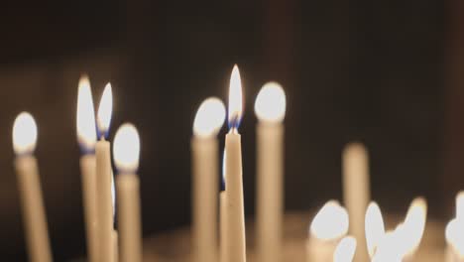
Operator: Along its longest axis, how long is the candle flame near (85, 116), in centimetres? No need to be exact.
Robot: 4 cm
